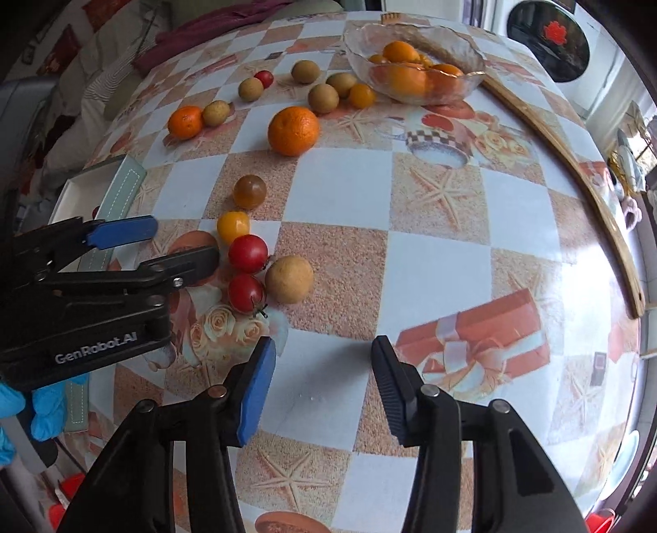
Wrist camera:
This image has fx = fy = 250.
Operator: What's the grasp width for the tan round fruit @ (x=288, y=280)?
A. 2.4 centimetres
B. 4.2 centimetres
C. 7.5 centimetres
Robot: A
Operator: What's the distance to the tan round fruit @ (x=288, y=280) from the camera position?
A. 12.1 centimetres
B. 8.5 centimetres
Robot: A
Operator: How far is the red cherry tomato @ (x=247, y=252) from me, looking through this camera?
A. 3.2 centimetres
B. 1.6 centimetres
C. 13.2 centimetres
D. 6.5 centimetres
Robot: C
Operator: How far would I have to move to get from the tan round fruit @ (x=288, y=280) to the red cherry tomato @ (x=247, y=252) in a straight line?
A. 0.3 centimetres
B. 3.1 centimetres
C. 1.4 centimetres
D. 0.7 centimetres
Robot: B
